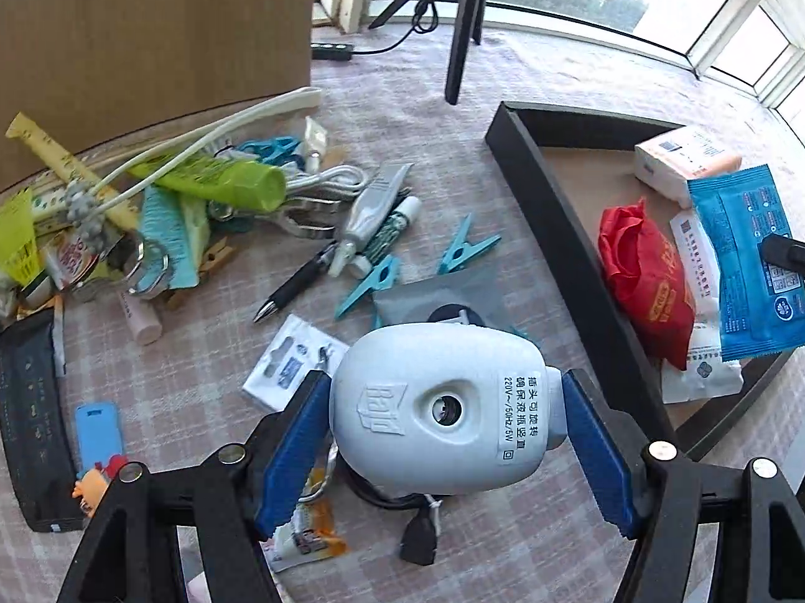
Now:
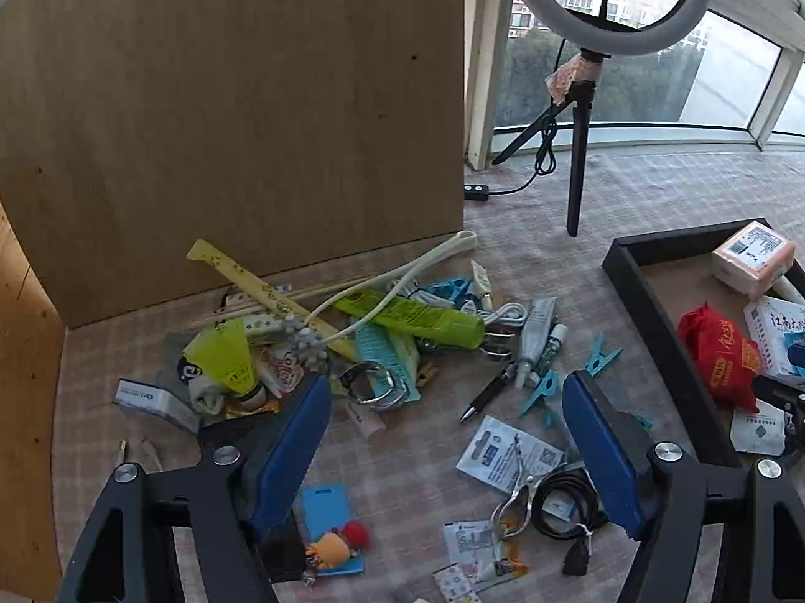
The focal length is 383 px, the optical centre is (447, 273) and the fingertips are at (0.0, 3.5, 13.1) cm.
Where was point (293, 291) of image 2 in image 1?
[96, 159]
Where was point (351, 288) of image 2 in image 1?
[153, 148]
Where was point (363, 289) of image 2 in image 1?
[168, 150]
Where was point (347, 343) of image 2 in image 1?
[132, 215]
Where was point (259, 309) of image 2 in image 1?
[57, 185]
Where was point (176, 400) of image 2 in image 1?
out of view
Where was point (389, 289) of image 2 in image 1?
[190, 145]
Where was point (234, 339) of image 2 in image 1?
[16, 217]
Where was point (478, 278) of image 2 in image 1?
[309, 136]
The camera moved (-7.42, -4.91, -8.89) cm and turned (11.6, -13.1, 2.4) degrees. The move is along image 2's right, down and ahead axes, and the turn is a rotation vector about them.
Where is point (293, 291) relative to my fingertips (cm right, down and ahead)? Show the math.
Same point in image 1: (96, 159)
Lens distortion: too large to triangulate
Depth by eye ≈ 34.5 cm
Right of the camera ≈ -14.7 cm
Down from the camera ≈ 1.7 cm
From the fingertips = (right, down, depth) - fingertips = (-14.7, 1.7, 34.5) - (0.0, 3.5, 13.1) = (-14.7, -1.8, 21.4) cm
Between the fingers? no
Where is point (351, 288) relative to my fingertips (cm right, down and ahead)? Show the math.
Same point in image 1: (153, 148)
Lens distortion: too large to triangulate
Depth by eye ≈ 35.2 cm
Right of the camera ≈ -9.0 cm
Down from the camera ≈ 1.4 cm
From the fingertips = (right, down, depth) - fingertips = (-9.0, 1.4, 35.2) - (0.0, 3.5, 13.1) = (-9.0, -2.1, 22.1) cm
Between the fingers? no
